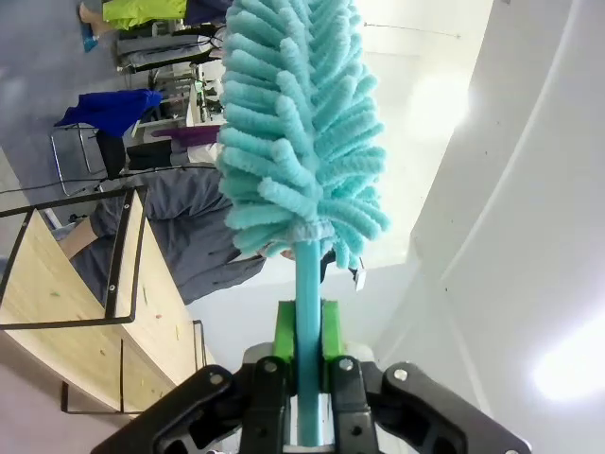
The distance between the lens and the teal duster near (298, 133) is 0.12m.
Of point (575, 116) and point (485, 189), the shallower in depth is point (575, 116).
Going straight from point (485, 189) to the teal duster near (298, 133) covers 2.04m.
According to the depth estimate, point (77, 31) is 2.14m from the camera.
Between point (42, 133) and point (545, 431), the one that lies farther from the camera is point (42, 133).
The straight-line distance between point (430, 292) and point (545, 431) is 1.37m.
